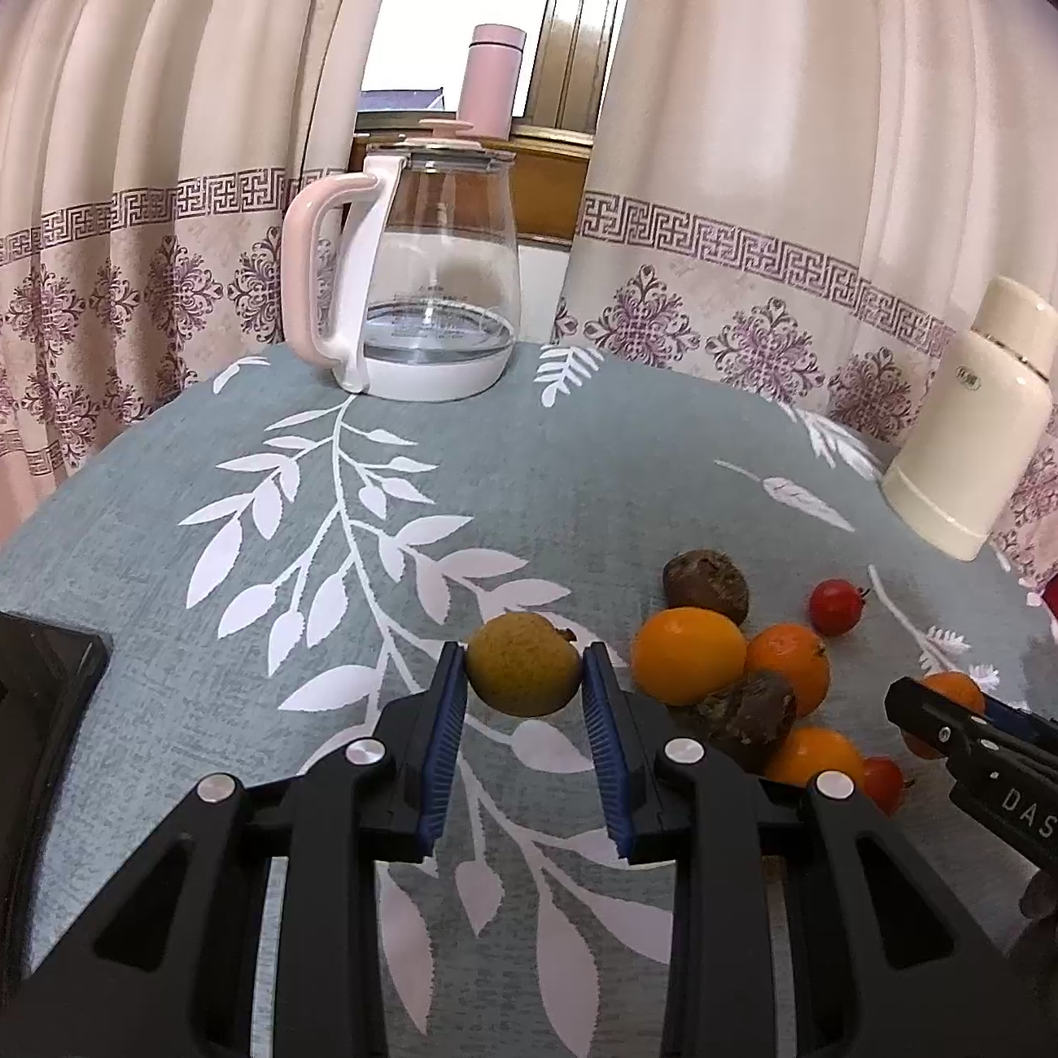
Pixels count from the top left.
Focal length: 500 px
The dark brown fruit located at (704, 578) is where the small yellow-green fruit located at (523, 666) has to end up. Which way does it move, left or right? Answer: right
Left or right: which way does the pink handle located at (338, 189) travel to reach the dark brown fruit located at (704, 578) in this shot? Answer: right
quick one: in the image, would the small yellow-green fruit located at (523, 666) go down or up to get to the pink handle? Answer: up
